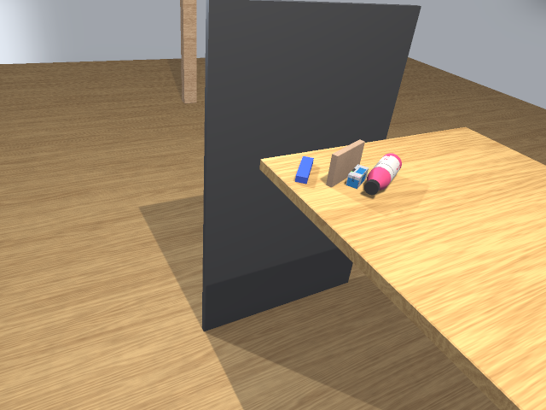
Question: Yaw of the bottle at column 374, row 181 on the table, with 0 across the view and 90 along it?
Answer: around 60°

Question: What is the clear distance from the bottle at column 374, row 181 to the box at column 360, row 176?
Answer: around 9 millimeters

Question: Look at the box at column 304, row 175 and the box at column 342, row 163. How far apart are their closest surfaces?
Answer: around 41 millimeters

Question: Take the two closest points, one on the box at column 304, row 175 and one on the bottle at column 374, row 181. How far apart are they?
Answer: around 120 millimeters

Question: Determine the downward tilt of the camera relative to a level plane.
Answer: around 33°

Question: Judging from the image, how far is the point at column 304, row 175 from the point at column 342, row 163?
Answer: around 85 millimeters

